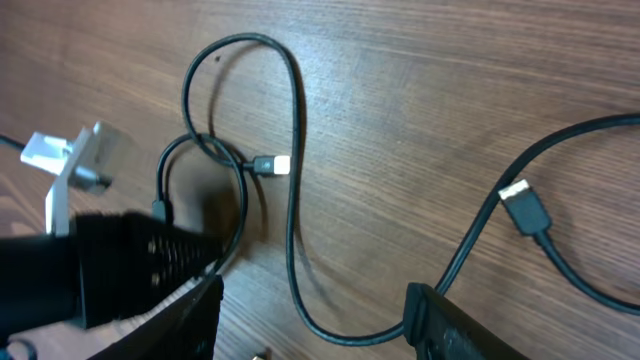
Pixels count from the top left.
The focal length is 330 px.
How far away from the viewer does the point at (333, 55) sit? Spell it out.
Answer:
Nine inches
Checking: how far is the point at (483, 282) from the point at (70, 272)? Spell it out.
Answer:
Ten inches
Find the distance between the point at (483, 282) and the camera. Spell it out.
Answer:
Eight inches
